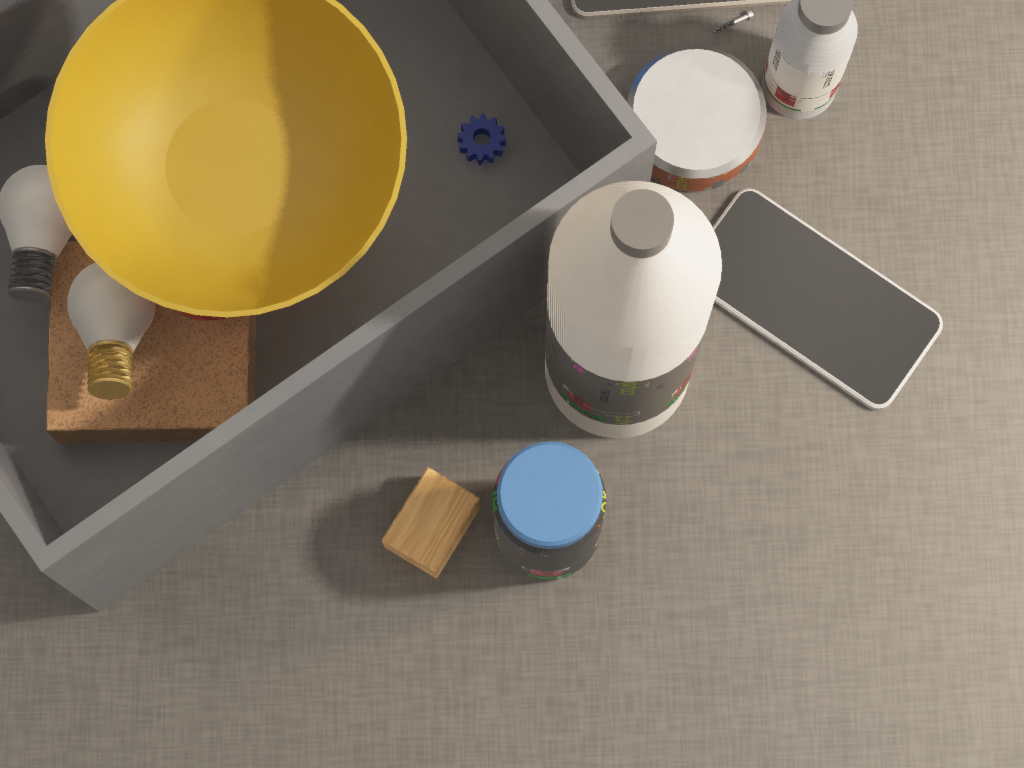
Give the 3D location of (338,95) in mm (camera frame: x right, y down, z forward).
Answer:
(-97, -161, 1304)

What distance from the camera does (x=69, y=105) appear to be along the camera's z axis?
4.140 ft

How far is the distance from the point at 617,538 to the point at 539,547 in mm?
125

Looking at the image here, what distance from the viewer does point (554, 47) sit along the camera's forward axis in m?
1.293

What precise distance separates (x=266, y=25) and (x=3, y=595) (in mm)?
374

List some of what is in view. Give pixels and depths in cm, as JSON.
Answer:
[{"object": "bulb", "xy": [32, 232], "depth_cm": 135.2}, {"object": "bottle", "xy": [809, 56], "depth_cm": 134.9}]

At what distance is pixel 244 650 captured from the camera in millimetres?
1376

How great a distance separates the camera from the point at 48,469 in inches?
55.00

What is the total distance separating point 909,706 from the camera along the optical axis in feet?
4.483

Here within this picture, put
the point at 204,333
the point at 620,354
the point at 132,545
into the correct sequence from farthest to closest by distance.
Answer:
1. the point at 204,333
2. the point at 132,545
3. the point at 620,354

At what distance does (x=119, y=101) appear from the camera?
1.295m

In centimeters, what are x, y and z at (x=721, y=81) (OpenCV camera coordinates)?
(12.7, -18.3, 141.5)

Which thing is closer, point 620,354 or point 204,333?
point 620,354

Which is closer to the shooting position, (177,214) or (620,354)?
(620,354)

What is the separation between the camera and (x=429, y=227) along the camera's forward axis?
4.688 ft

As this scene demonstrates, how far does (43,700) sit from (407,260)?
34.0cm

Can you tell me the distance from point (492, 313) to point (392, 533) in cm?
14.1

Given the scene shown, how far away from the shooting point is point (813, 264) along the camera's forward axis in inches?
55.78
